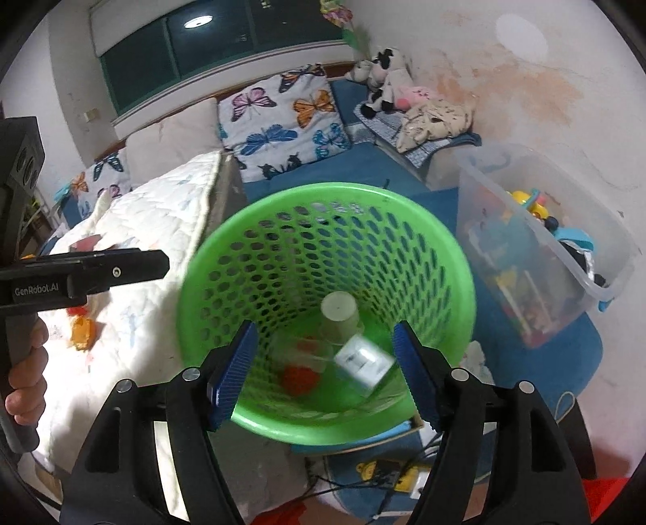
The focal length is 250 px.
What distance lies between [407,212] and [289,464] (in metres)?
0.374

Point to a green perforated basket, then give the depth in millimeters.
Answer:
(323,198), 297 millimeters

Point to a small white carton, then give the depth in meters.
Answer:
[363, 361], 0.282 meters

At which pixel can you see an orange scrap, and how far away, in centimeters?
(298,377), 33.1 centimeters

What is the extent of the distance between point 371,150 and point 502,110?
0.674 m

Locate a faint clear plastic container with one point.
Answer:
[300,351]

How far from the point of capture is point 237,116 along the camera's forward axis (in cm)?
95.3

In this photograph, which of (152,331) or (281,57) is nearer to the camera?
(152,331)

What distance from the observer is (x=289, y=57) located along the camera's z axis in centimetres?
138.7

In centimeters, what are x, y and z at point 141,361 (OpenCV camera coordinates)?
(-16.9, 9.3, 16.9)

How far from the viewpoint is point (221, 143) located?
1012mm

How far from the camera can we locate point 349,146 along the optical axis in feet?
3.797

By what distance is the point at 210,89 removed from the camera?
1413 mm

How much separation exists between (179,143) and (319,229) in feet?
3.468

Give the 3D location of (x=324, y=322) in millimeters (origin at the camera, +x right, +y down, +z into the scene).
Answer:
(-1, 92, 365)

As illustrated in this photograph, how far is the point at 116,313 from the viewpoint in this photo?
215 millimetres

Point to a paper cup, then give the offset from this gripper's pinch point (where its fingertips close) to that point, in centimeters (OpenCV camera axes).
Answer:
(340, 309), offset (2.1, 3.6, 22.9)

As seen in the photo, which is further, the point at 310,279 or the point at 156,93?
the point at 156,93

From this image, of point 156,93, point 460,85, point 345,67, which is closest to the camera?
point 460,85

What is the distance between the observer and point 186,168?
0.498m

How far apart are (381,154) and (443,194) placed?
1.402 ft

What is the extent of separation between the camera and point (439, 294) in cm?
22.2
